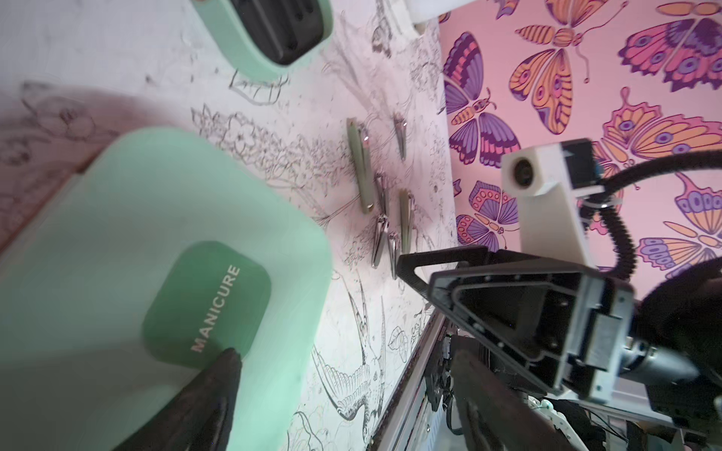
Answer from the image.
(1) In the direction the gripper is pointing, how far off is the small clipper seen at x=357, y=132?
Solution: about 18.6 cm
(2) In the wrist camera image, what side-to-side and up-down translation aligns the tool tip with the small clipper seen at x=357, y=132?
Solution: 0.8 cm to the right, then 5.1 cm up
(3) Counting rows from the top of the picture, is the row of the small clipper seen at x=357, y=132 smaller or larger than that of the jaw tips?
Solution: smaller
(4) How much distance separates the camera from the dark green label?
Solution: about 9.4 cm
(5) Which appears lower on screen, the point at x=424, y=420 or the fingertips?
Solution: the point at x=424, y=420
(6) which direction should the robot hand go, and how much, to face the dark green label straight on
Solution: 5.4 cm to the left, then 1.6 cm up
